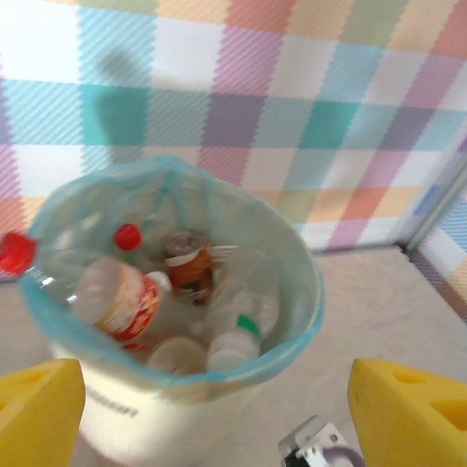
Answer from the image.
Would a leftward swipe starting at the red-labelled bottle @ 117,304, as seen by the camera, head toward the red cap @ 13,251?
yes
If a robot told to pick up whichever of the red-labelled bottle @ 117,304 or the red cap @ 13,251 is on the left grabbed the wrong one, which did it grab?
the red-labelled bottle
